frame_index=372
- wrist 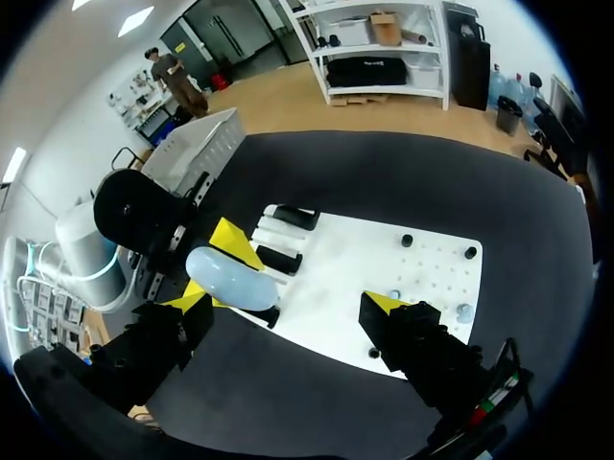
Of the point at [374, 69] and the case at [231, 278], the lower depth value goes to the case at [231, 278].
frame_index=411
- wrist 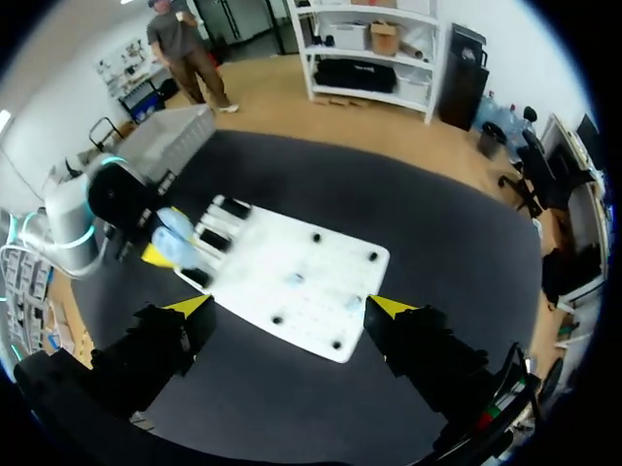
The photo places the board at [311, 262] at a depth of 26.9 cm.
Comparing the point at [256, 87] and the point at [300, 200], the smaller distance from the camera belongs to the point at [300, 200].
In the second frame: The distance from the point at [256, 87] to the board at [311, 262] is 256.0 cm.
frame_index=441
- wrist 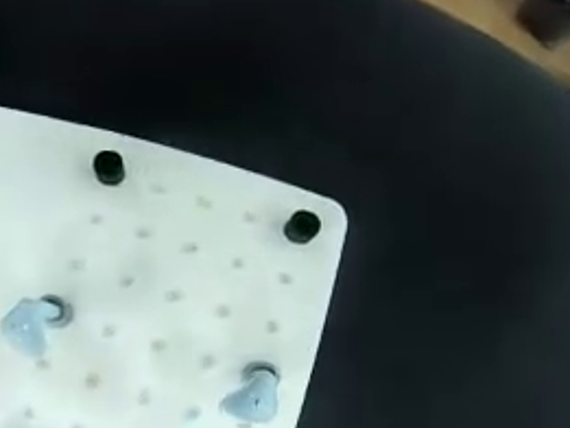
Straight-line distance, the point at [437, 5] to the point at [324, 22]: 142.7 cm.
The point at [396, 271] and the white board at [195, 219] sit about 9.1 cm from each other.
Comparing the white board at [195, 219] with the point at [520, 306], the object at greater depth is the point at [520, 306].
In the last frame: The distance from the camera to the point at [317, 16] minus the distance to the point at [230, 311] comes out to 7.6 cm.
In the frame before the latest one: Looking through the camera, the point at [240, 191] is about 35.5 cm away.
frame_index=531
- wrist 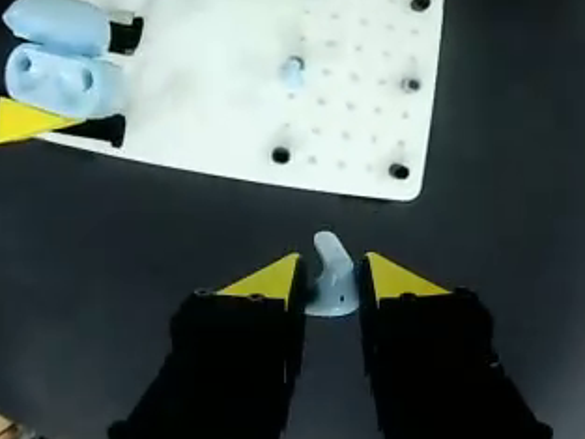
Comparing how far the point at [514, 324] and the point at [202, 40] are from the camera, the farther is the point at [514, 324].
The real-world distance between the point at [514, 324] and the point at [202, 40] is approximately 34.3 cm.
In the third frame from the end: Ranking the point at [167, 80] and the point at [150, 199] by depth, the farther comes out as the point at [167, 80].
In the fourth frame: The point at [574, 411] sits 34.8 cm from the camera.
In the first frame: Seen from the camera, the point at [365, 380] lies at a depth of 14.9 cm.
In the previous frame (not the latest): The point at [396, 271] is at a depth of 20.3 cm.
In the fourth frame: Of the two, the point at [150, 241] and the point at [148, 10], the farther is the point at [150, 241].
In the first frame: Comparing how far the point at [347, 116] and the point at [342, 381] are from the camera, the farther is the point at [347, 116].
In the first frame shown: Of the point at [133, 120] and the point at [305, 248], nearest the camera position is the point at [305, 248].
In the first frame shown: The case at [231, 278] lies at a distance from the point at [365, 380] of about 17.5 cm.
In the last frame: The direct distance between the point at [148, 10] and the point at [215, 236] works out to 16.5 cm.
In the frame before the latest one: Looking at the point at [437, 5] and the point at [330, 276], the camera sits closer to the point at [330, 276].
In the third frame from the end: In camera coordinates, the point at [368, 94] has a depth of 146.6 cm.
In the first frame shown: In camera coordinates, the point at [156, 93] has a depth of 275.2 cm.
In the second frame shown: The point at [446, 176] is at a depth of 29.8 cm.
